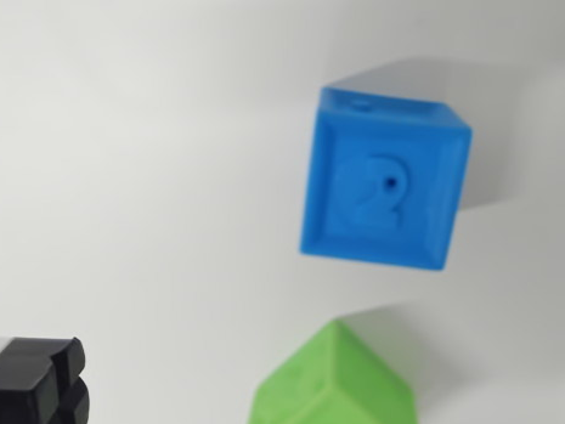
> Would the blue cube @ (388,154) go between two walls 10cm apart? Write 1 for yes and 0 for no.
1
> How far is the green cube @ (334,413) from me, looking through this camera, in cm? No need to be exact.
24cm
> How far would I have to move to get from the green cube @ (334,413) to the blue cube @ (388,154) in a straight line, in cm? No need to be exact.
11cm
